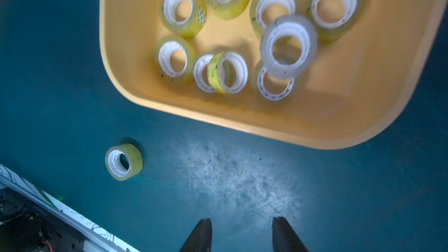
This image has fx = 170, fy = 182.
Compute the distance along the gripper's forward axis from the finger tips to the yellowish roll at (172,43). (in mm) -> Approximately 148 millimeters
Given the gripper's current pointing direction, how far ahead of the fingertips is the yellow-green tape roll at (330,31)? (in mm) -> Approximately 109 millimeters
In the photo, does the yellow-green tape roll at (330,31) appear to the left of the hand? True or false? -> False
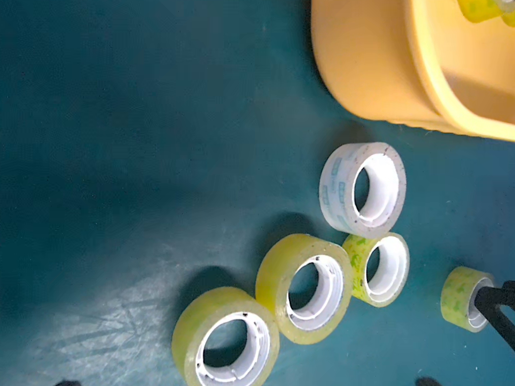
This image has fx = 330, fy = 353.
Compute the distance along the gripper's forward axis from the finger tips to the yellowish roll at (464,281). (in mm) -> Approximately 120 millimeters
In the photo, does the yellowish roll at (464,281) appear to the left of the hand? True or false? -> False
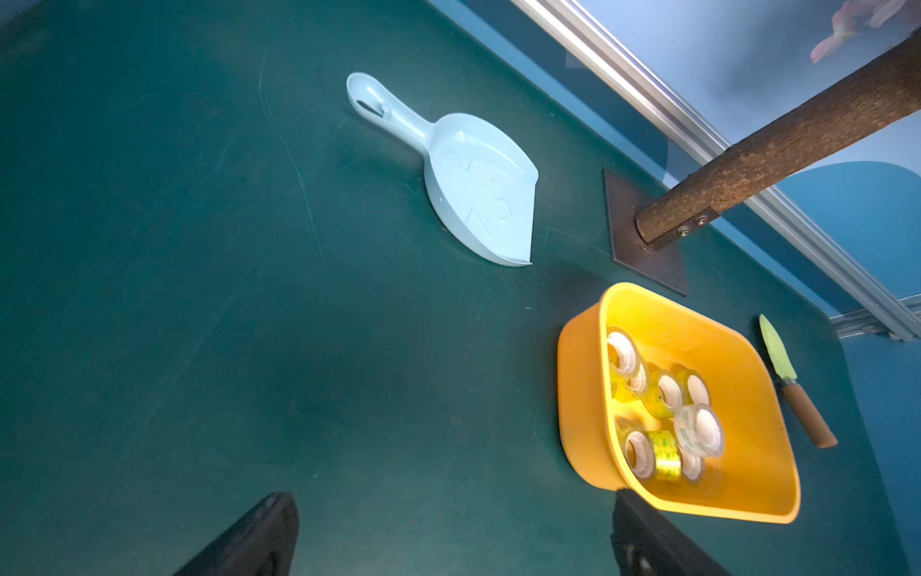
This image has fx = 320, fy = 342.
Compute the distance along the gripper's forward axis from the finger tips to the yellow box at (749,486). (in mm) -> Approximately 136 millimeters
In the photo, does the yellow box appear to the left of the hand? True or false? -> False
